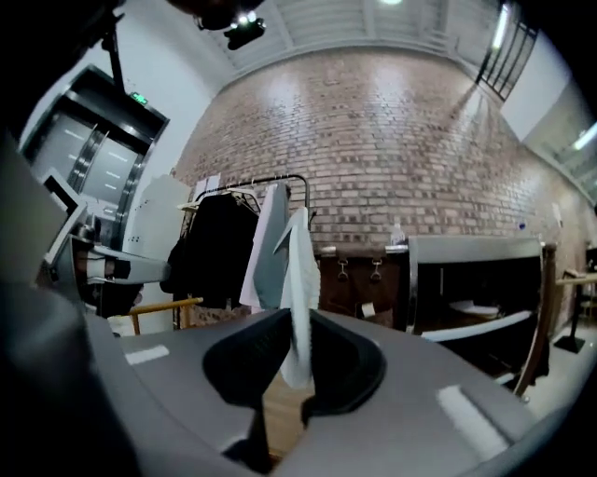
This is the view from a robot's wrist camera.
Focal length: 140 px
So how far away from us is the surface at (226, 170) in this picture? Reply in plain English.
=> The camera is separated from the surface at (226, 170) by 54.8in.
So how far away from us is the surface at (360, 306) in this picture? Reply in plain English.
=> The camera is separated from the surface at (360, 306) by 15.4in.
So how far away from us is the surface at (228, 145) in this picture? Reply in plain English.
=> The camera is separated from the surface at (228, 145) by 59.5in.
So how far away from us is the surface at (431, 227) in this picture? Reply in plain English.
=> The camera is separated from the surface at (431, 227) by 28.2in.
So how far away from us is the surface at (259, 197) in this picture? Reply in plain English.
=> The camera is separated from the surface at (259, 197) by 44.7in.
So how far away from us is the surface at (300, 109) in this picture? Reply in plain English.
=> The camera is separated from the surface at (300, 109) by 50.7in.
